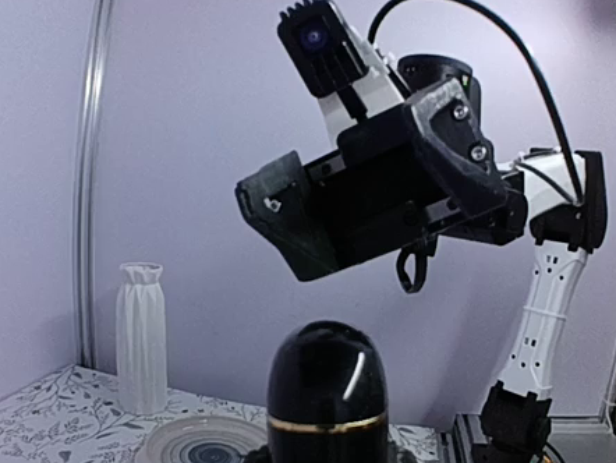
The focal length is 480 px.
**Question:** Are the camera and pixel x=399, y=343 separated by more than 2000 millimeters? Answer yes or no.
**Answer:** no

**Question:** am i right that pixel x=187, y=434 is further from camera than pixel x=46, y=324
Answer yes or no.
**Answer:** no

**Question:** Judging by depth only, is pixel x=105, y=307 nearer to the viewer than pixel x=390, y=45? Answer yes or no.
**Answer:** no

